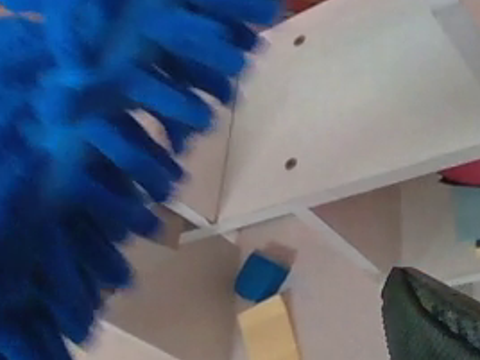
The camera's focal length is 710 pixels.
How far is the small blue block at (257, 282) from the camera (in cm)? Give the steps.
True size ≈ 4.2 cm
Endpoints: (250, 299), (269, 260)
Size in the image = sqrt((269 - 250)^2 + (299 - 260)^2) = 43 px
Depth = focal length * true size / size in the image = 710 * 4.2 / 43 = 69.3 cm
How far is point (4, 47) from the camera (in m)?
0.168
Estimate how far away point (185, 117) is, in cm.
15.4
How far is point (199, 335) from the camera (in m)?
0.679
